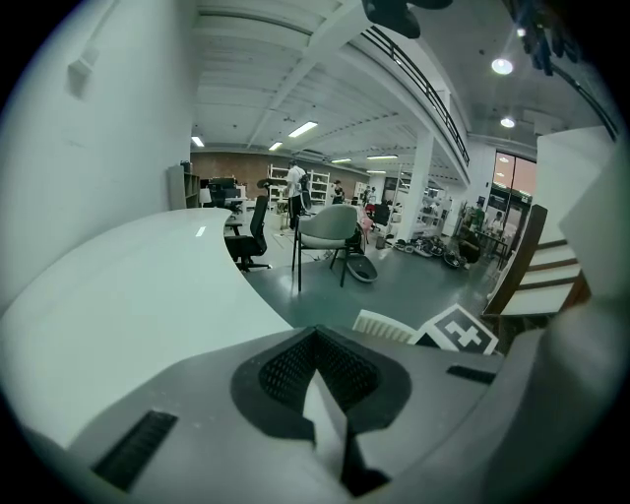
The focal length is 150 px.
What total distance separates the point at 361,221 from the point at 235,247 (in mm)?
3000

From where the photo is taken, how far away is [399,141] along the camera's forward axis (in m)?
3.27

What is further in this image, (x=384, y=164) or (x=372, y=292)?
(x=384, y=164)

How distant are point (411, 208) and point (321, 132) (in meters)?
3.32

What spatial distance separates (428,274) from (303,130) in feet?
12.45

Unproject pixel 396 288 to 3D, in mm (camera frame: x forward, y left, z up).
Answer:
(1545, -950, -389)

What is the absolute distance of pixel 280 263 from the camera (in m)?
2.23

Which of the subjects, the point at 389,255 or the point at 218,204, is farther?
the point at 218,204

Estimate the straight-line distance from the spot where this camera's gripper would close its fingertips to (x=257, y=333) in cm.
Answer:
6.3

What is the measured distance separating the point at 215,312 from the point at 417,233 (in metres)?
4.25

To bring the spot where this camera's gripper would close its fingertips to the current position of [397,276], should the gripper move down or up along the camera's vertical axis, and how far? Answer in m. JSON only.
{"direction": "down", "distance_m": 0.231}

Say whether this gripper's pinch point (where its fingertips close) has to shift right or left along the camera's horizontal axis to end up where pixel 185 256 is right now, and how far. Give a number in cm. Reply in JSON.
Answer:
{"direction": "left", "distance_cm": 23.3}

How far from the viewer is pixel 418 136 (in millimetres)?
2080

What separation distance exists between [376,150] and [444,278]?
4706mm

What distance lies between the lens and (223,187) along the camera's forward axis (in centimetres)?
315.8

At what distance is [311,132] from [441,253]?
15.251 feet

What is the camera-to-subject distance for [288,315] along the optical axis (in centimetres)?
108.0

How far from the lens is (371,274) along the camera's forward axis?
1.65 metres

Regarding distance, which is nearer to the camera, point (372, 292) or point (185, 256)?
point (185, 256)

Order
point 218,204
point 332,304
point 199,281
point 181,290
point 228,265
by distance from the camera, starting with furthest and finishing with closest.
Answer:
point 218,204 > point 332,304 > point 228,265 > point 199,281 > point 181,290

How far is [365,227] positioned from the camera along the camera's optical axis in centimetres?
346.7

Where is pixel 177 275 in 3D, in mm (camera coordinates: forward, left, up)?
(171, 195, -29)

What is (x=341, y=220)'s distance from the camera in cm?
105.2

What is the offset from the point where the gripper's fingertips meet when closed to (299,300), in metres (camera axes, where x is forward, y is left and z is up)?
(1.135, 0.119, -0.342)

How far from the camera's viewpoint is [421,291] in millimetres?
1527

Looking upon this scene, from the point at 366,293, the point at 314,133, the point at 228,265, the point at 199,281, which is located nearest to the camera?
the point at 199,281

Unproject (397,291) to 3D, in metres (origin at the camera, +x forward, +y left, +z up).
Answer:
(1.499, -0.936, -0.412)
